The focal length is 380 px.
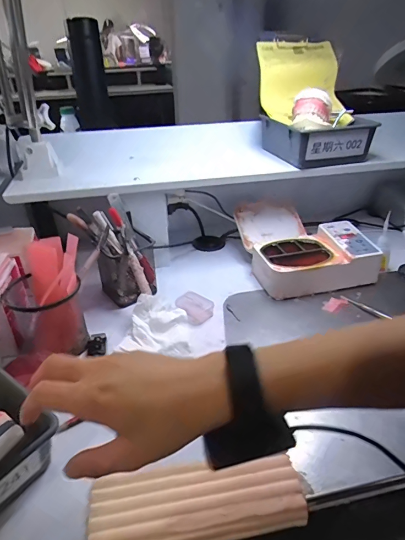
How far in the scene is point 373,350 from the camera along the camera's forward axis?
0.26 m

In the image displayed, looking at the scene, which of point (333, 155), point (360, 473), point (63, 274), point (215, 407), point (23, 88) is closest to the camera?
point (215, 407)

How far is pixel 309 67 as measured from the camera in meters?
0.78

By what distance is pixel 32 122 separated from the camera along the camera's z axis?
608 mm

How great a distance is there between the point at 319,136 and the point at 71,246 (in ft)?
1.44

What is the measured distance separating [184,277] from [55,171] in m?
0.28

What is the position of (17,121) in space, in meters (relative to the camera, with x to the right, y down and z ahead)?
(-0.302, -0.244, 0.614)

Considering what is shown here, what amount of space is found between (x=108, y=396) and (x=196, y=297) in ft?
1.09

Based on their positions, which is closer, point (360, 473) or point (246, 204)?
point (360, 473)

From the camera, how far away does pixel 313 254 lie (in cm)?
62.4

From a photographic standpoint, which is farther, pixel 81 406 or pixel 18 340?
pixel 18 340

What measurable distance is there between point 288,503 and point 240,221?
0.50m

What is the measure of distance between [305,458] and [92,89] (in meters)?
0.81

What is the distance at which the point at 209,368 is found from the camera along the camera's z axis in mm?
262

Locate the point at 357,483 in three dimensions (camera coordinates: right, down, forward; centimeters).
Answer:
(14.7, 20.2, 35.5)

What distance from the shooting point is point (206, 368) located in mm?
262

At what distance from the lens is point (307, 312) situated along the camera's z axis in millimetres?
569

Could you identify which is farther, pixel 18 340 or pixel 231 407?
pixel 18 340

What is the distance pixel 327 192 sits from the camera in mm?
768

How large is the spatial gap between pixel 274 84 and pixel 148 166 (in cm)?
31.6

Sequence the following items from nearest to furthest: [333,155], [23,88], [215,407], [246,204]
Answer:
[215,407] → [23,88] → [333,155] → [246,204]

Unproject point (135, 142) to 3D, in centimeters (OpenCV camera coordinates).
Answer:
(-13.2, -25.3, 74.1)

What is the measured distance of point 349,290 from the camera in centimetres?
61.8
